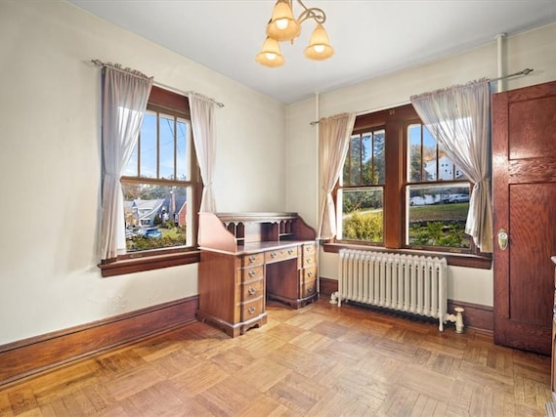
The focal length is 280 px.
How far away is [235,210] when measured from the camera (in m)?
3.69

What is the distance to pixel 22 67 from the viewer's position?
213 cm

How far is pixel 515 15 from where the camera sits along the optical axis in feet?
7.68

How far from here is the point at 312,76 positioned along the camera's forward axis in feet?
11.5

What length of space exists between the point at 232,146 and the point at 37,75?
6.30ft

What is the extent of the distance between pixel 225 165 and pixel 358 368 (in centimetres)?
261

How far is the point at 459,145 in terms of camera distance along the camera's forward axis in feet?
9.25

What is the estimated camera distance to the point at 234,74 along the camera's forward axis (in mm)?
3489

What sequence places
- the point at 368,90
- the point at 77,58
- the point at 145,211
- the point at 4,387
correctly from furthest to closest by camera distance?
1. the point at 368,90
2. the point at 145,211
3. the point at 77,58
4. the point at 4,387

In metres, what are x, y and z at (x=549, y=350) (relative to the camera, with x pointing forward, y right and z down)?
(2.24, 2.23, 1.16)

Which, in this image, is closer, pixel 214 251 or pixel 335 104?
pixel 214 251

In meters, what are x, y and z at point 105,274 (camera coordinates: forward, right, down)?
(2.52, -1.52, 0.58)

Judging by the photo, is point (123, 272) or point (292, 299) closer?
point (123, 272)

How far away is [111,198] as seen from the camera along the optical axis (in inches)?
97.9

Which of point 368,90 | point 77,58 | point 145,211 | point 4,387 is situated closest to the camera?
point 4,387

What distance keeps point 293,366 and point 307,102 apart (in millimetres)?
3466

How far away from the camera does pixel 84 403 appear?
1.83 metres

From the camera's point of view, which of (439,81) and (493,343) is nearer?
(493,343)

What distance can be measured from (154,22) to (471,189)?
346cm

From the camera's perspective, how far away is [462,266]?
2.89 meters

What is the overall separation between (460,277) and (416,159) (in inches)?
54.5

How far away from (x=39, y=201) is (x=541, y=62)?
440 centimetres

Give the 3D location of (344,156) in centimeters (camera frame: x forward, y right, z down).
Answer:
(369, 88, -68)
